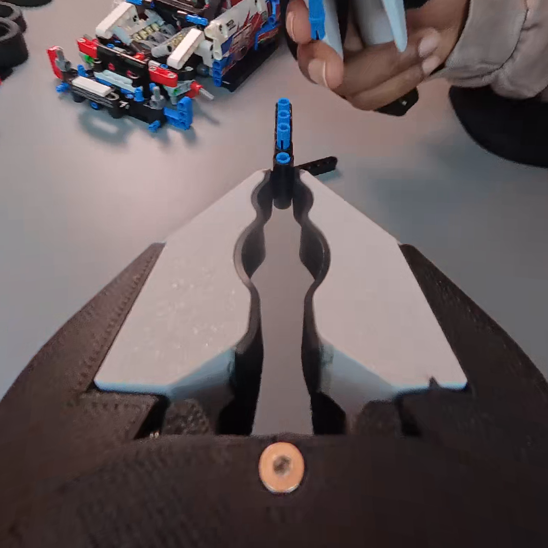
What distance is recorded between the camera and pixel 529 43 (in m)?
0.237

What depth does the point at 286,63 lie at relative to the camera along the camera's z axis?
0.336 meters

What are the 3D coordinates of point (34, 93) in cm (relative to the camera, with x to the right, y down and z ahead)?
(-17.9, -13.7, 26.7)

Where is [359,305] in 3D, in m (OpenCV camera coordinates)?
(0.018, 0.006, 0.081)

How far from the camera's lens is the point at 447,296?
82mm

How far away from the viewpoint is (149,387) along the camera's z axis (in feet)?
0.226

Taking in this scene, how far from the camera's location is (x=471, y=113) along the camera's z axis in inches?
12.14

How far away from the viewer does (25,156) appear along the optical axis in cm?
23.6

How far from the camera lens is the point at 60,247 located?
20.8 centimetres

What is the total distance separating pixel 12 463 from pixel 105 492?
0.017m

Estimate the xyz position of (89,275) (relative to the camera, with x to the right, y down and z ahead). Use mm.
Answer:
(-96, -2, 203)

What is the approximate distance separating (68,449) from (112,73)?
0.915ft

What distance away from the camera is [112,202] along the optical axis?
8.95 inches

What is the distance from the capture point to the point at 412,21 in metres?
0.190

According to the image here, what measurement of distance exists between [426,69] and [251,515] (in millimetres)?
227
